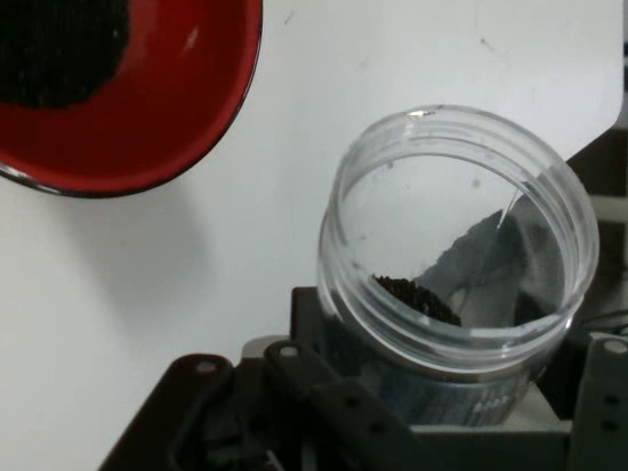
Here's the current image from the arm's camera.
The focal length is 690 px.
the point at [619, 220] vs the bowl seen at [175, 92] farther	point at [619, 220]
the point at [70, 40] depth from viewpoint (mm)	299
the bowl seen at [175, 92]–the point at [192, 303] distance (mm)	122
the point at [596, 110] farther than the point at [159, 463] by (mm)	593
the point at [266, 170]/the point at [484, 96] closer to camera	point at [266, 170]
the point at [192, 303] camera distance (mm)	379
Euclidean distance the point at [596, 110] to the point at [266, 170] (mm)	441
